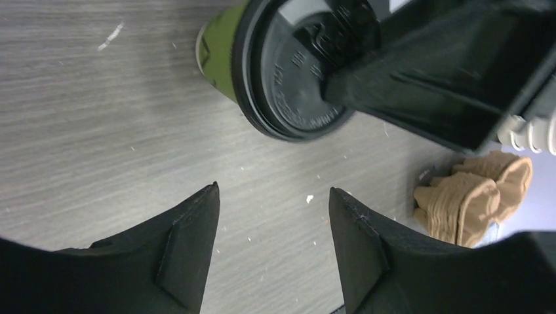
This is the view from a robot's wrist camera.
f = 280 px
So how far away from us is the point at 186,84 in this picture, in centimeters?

23 cm.

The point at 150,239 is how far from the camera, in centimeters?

8 cm.

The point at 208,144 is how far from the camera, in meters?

0.25 m.

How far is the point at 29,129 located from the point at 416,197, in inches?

18 in.

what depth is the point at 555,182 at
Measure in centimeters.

57 cm.

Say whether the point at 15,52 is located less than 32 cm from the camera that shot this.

Yes.

